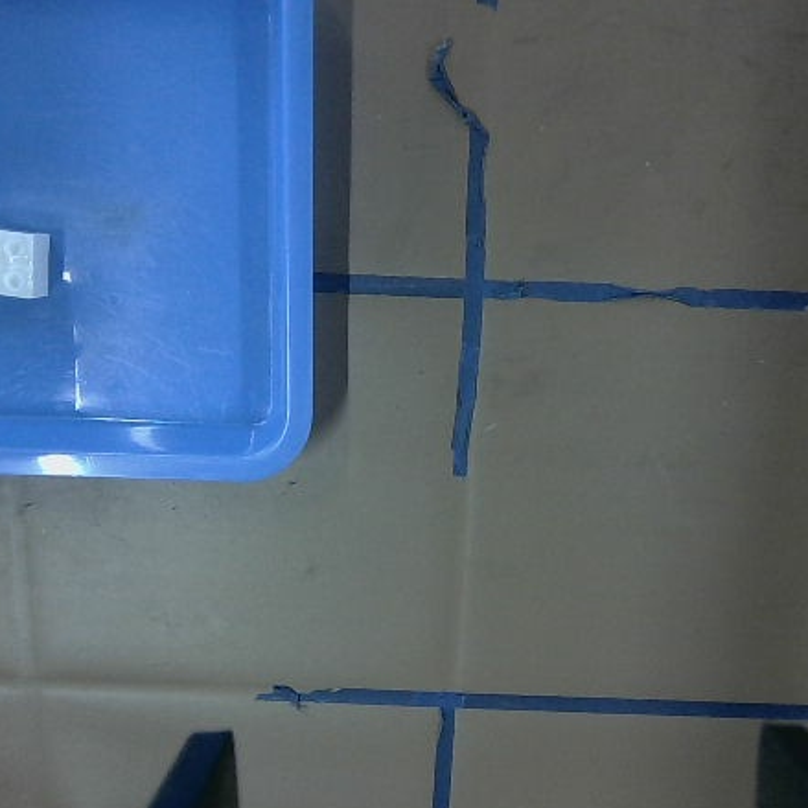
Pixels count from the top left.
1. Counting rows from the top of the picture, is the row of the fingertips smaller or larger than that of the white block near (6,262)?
The row number is larger for the fingertips.
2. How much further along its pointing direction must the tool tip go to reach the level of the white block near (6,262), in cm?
27.3 cm forward.
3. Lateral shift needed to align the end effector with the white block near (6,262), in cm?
My estimate is 22.0 cm to the left.
